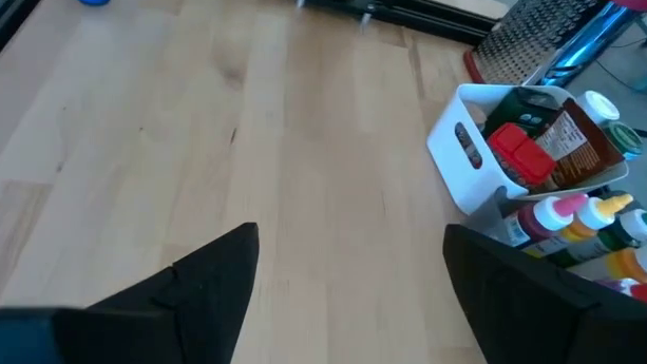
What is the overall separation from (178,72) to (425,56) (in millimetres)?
368

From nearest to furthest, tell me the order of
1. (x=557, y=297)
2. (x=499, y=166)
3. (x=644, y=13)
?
(x=557, y=297) < (x=499, y=166) < (x=644, y=13)

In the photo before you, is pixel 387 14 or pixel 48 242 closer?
pixel 48 242

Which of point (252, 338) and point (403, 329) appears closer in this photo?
point (252, 338)

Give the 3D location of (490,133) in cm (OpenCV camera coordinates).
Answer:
(20.8, -6.1, 42.7)

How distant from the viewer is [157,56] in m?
0.386

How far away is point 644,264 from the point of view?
30.3 centimetres

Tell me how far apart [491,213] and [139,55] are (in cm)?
40.2

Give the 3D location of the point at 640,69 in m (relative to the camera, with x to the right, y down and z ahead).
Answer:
(2.612, -0.930, 2.813)

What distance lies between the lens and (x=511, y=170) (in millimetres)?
340

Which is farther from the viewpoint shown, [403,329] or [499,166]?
[499,166]

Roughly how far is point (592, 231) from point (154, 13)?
533 millimetres

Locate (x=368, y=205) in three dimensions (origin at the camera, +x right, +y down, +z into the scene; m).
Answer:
(0.048, 0.024, 0.363)

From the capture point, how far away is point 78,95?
1.090 ft

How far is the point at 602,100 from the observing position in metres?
0.392

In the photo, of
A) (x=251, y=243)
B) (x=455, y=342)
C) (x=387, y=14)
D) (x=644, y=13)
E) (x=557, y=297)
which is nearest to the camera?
(x=557, y=297)

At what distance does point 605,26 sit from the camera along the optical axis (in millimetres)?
410

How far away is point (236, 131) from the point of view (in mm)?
363

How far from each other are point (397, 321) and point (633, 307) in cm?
26.7

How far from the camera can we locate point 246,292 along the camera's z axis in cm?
9.5

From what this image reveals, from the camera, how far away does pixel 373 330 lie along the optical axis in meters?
0.295

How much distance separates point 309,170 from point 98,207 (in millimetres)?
194

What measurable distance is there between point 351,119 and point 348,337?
24.7 centimetres
